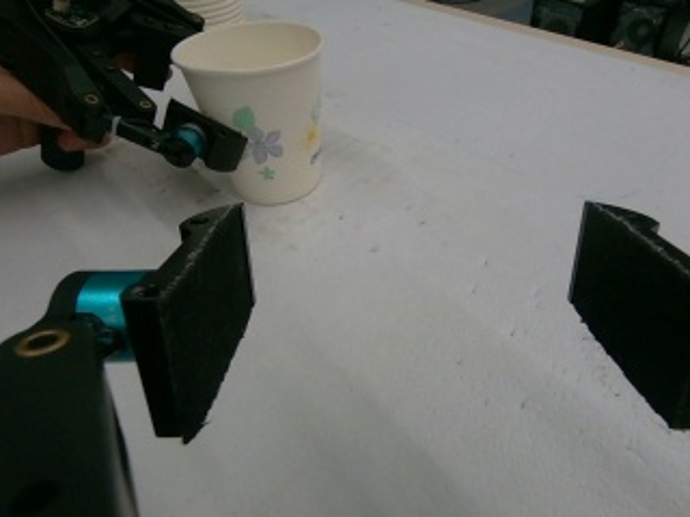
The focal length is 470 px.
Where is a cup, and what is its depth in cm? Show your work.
Pixel: (253, 48)
Edges: (203, 112), (320, 112)
Size in pixels = 320 − 203 = 117 px
Actual size ≈ 5.8 cm
Distance = focal length × actual size ÷ size in pixels = 470 × 5.8 ÷ 117 = 23.3 cm
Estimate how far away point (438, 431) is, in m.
0.169
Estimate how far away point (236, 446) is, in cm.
16.8
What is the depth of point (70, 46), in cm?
21.8
